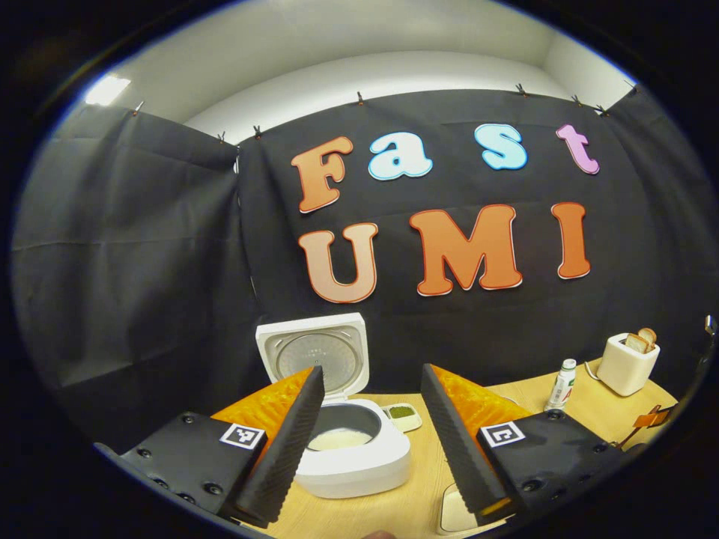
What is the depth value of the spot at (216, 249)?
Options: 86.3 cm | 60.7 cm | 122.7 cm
86.3 cm
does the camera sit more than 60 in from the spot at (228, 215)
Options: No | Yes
No
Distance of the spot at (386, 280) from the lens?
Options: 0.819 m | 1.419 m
0.819 m
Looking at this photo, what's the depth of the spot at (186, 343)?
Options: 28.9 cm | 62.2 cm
62.2 cm
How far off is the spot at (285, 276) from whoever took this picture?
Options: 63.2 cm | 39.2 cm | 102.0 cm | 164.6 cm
102.0 cm
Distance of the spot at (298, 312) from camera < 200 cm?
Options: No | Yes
Yes
